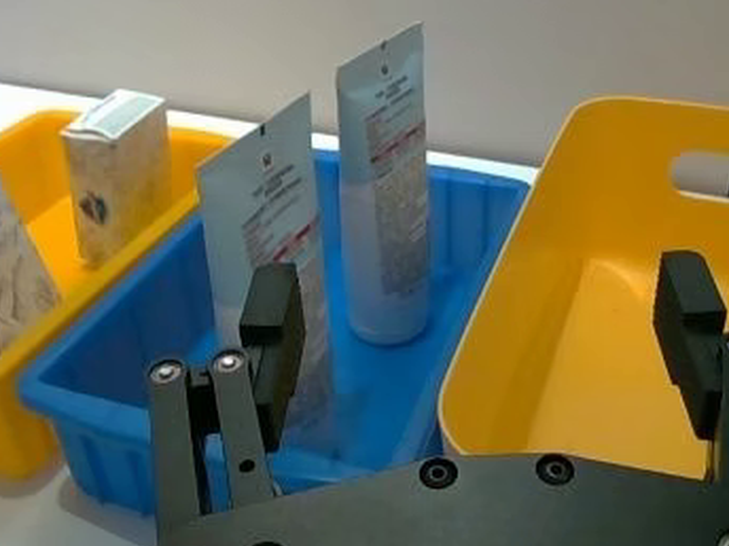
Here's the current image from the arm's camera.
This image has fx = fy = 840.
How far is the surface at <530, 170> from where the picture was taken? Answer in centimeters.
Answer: That's 62.7 cm.
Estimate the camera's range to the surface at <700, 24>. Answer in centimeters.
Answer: It's about 51.1 cm away.
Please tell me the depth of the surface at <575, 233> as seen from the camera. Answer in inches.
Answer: The surface at <575, 233> sits about 18.7 in away.
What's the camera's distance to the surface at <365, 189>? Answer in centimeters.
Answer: It's roughly 40.5 cm from the lens.
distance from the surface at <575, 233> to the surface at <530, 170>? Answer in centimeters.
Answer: roughly 16.2 cm
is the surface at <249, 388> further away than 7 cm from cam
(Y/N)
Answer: Y
